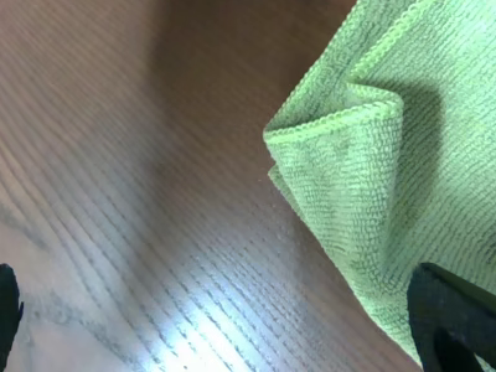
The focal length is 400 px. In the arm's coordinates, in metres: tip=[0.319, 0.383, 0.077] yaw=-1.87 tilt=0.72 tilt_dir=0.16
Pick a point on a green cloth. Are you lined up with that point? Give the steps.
Green cloth: at (429, 203)
Where the gripper would land if lowered straight down: (276, 265)
Gap right in the picture ≈ 0.057 m
Gap up in the picture ≈ 0.024 m
Picture right, in the arm's axes = (cos(yaw), sin(yaw)) = (cos(-1.87), sin(-1.87)) = (-0.295, -0.956)
Picture up, in the arm's axes = (-sin(yaw), cos(yaw)) = (0.956, -0.295)
Move = gap right × picture right + gap up × picture up = 0.057 × (-0.295, -0.956) + 0.024 × (0.956, -0.295) = (0.006, -0.062) m
Goal = tip + move = (0.319, 0.383) + (0.006, -0.062) = (0.325, 0.321) m
Length of the move = √(0.006² + (-0.062)²) = 0.062 m
Lined up (within 0.02 m)? 0.062 ≥ 0.02, so no
